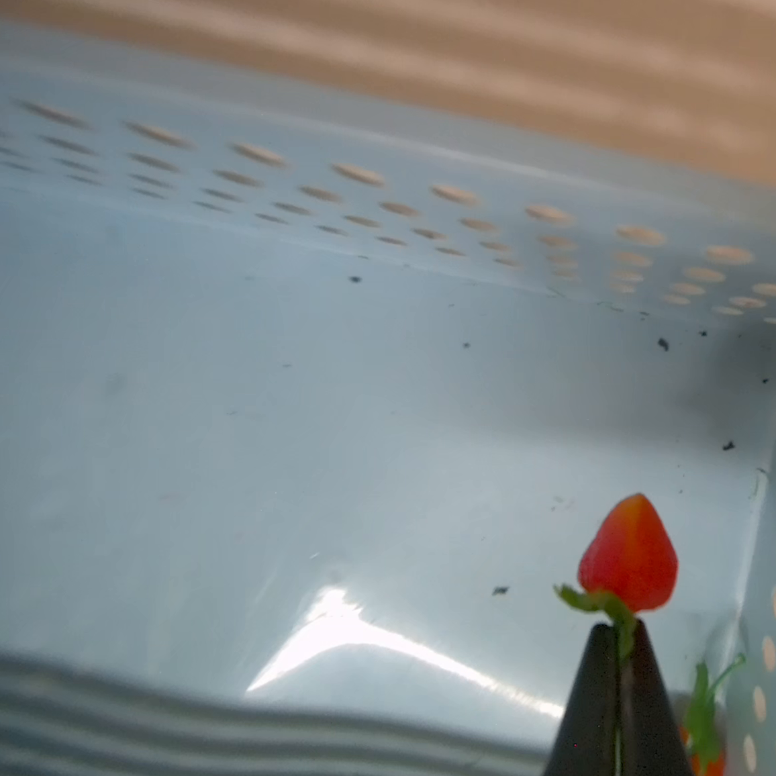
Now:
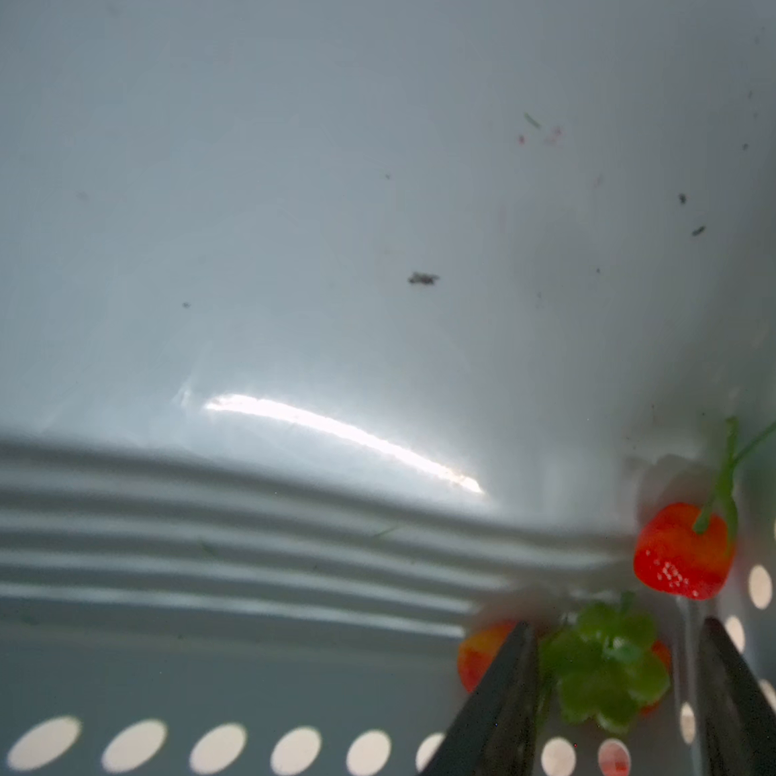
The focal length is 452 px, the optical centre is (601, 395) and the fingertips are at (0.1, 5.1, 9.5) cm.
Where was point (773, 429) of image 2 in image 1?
[736, 669]
